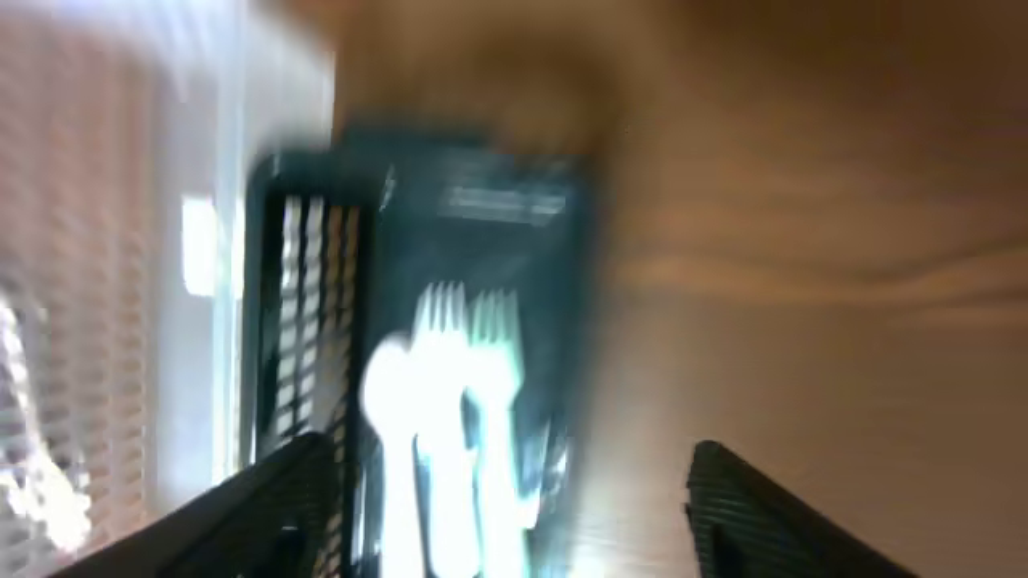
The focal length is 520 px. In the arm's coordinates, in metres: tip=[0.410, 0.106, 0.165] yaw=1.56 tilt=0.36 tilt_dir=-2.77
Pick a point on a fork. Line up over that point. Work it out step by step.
Fork: pixel (493, 386)
Going straight down, the gripper lands at: (559, 324)
Error right in the image ≈ -0.034 m
Error up in the image ≈ -0.033 m
Image right, in the arm's axes = (cos(yaw), sin(yaw)) = (cos(1.56), sin(1.56)) = (0.011, 1.000)
Image up, in the arm's axes = (-sin(yaw), cos(yaw)) = (-1.000, 0.011)
Move = error right × image right + error up × image up = -0.034 × (0.011, 1.000) + (-0.033) × (-1.000, 0.011) = (0.033, -0.034) m
Goal = tip + move = (0.410, 0.106) + (0.033, -0.034) = (0.443, 0.072) m
Length of the move = √(0.033² + (-0.034)²) = 0.047 m
Lined up already (within 0.02 m)? 0.047 ≥ 0.02, so no
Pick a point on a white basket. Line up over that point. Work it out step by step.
White basket: pixel (155, 89)
Going straight down, the gripper lands at: (559, 324)
Error right in the image ≈ -0.227 m
Error up in the image ≈ 0.128 m
Image right, in the arm's axes = (cos(yaw), sin(yaw)) = (cos(1.56), sin(1.56)) = (0.011, 1.000)
Image up, in the arm's axes = (-sin(yaw), cos(yaw)) = (-1.000, 0.011)
Move = error right × image right + error up × image up = -0.227 × (0.011, 1.000) + 0.128 × (-1.000, 0.011) = (-0.130, -0.226) m
Goal = tip + move = (0.410, 0.106) + (-0.130, -0.226) = (0.280, -0.120) m
Length of the move = √((-0.130)² + (-0.226)²) = 0.261 m
Lined up already (within 0.02 m)? 0.261 ≥ 0.02, so no
